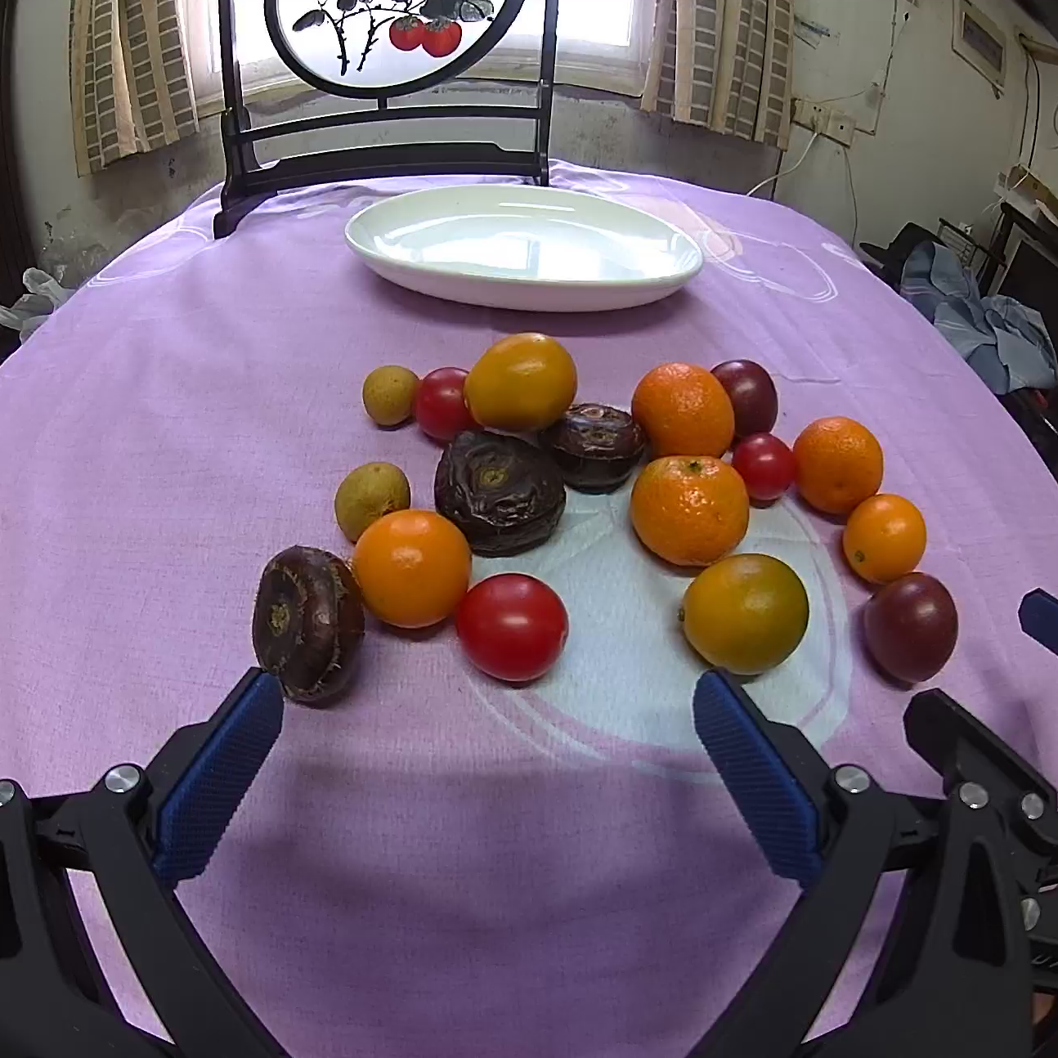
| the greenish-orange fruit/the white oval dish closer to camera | the greenish-orange fruit |
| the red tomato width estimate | 0.031m |
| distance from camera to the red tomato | 0.129m |
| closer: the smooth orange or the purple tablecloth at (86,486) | the smooth orange |
